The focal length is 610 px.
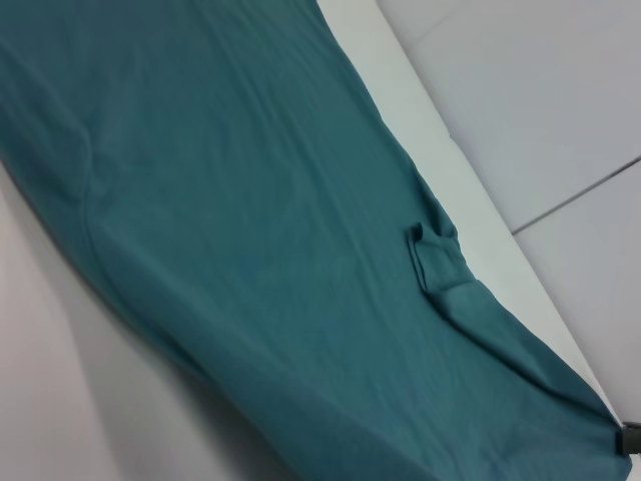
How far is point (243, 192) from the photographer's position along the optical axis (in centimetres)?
38.1

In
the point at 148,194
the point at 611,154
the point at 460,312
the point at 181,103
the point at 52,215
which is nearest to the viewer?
the point at 52,215

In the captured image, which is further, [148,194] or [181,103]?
[181,103]

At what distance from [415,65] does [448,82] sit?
2.84 inches

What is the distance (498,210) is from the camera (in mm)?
973

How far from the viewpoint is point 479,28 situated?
3.325 feet

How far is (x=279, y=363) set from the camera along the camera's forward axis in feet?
1.04

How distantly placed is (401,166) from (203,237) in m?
0.36

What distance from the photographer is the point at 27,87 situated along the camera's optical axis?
0.913 ft

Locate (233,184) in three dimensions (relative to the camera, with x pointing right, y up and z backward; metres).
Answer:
(-0.050, 0.037, -0.377)

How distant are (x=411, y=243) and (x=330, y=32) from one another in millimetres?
298

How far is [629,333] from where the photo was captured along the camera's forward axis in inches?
34.06

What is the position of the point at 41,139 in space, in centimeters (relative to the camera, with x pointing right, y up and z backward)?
(-12.0, 4.6, -27.0)

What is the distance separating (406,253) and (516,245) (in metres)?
0.46

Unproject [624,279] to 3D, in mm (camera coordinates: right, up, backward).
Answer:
(439, -49, -872)

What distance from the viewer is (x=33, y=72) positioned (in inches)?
11.33

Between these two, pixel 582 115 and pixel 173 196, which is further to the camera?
pixel 582 115

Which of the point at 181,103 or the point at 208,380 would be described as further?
the point at 181,103

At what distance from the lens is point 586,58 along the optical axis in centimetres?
91.7

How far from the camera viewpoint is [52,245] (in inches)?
10.41

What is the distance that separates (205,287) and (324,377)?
9.2 cm

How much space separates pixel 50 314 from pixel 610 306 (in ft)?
2.71

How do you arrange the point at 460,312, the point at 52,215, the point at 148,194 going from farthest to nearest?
the point at 460,312 → the point at 148,194 → the point at 52,215
